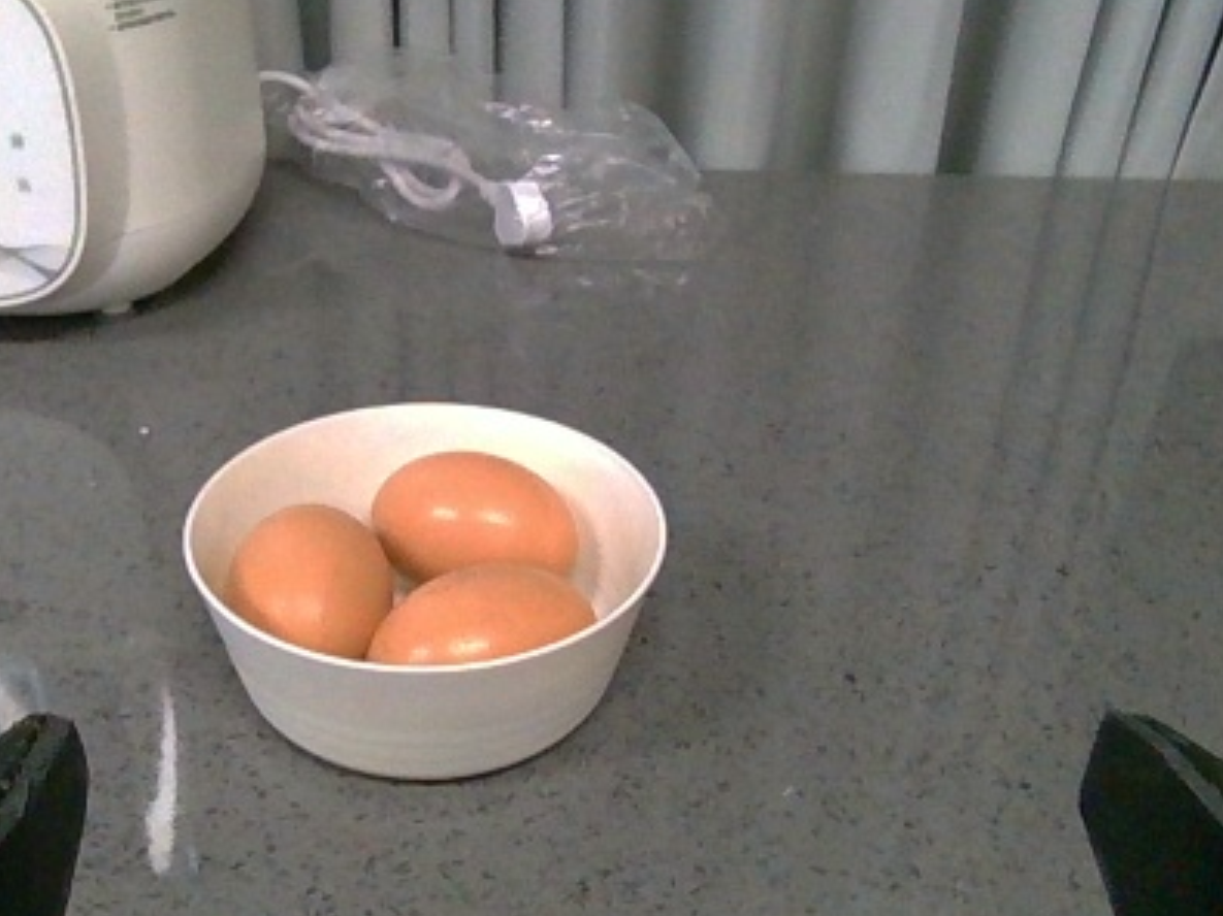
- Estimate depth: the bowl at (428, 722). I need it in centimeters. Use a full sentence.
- The bowl at (428, 722) is at a depth of 27.5 cm.
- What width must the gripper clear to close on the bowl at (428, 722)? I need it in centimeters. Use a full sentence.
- The physical width of the bowl at (428, 722) comes out to 11.0 cm.
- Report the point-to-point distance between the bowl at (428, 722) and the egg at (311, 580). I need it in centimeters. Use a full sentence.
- Going straight from the bowl at (428, 722) to the egg at (311, 580) covers 4.8 cm.
